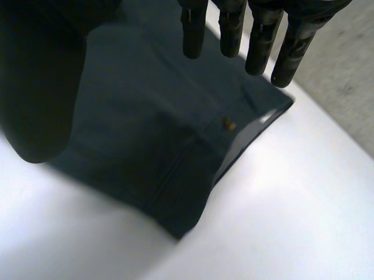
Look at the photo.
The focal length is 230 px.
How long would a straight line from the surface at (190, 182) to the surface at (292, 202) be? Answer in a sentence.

I'd say 5.7 in.

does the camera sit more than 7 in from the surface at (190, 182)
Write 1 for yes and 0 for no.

1

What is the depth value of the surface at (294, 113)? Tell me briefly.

19.2 in from the camera.

